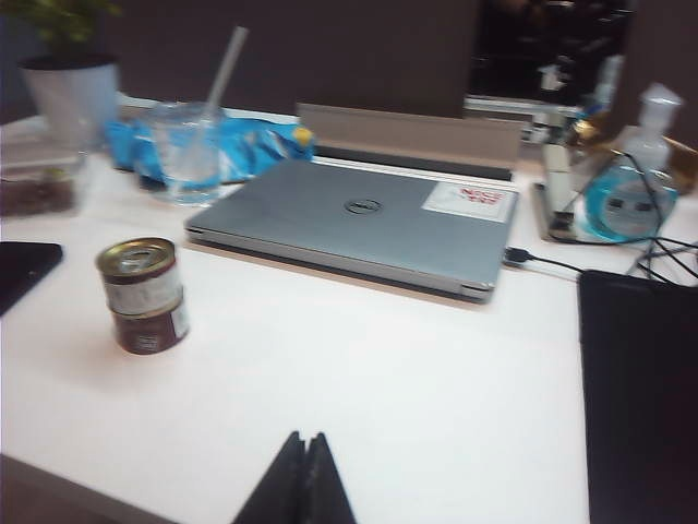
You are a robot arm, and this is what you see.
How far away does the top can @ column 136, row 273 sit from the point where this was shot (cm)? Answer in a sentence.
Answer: Measured from the camera, the top can @ column 136, row 273 is 34.5 centimetres away.
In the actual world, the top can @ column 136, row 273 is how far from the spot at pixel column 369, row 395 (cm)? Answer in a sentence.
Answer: In the real scene, the top can @ column 136, row 273 and the spot at pixel column 369, row 395 are separated by 18.2 centimetres, point to point.
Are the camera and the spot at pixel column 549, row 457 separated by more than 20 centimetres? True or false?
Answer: true
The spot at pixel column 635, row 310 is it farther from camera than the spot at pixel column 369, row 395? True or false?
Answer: true
